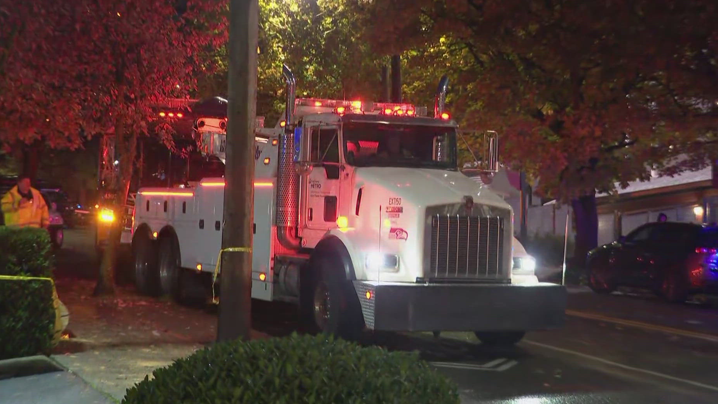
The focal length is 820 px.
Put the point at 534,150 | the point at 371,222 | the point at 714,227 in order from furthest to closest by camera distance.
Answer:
the point at 534,150 > the point at 714,227 > the point at 371,222

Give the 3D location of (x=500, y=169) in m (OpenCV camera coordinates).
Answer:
(3.02, -0.69, 17.41)

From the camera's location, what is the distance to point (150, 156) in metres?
15.9

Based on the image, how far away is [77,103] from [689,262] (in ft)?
38.3

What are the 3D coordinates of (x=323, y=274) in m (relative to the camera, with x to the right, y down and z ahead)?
(-0.44, 0.90, 10.09)

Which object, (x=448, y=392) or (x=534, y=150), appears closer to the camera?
(x=448, y=392)

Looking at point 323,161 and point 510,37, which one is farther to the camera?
point 510,37

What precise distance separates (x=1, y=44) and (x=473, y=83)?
11.6m

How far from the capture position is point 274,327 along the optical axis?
11862mm

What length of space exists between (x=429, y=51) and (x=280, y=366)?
19.2m

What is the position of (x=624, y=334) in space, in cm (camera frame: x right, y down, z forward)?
(395, 197, 1219)

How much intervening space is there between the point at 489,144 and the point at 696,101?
24.7 ft

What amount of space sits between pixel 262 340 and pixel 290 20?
21122 millimetres

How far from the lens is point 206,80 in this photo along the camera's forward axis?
21.2 m

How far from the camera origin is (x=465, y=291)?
9.09 m

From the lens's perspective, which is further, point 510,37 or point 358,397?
point 510,37

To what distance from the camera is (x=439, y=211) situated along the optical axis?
9319mm

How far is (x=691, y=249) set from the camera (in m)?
16.2

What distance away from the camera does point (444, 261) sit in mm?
9343

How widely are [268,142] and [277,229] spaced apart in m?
1.37

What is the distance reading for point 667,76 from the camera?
1545 centimetres

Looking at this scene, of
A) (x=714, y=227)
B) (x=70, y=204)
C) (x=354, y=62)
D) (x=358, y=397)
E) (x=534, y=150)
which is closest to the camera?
(x=358, y=397)

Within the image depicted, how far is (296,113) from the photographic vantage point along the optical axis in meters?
11.9
